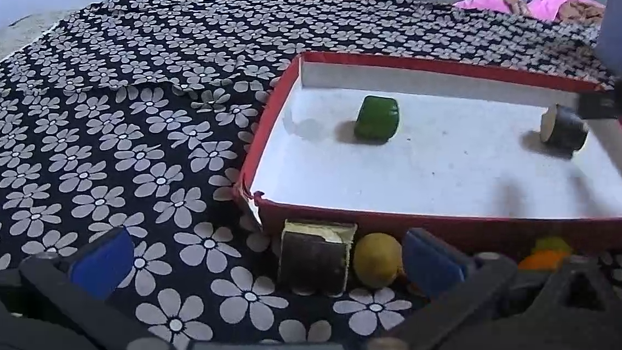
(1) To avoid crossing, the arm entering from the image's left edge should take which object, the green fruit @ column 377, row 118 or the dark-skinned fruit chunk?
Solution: The green fruit
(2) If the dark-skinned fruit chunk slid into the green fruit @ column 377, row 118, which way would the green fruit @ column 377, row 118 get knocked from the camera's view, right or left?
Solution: Left
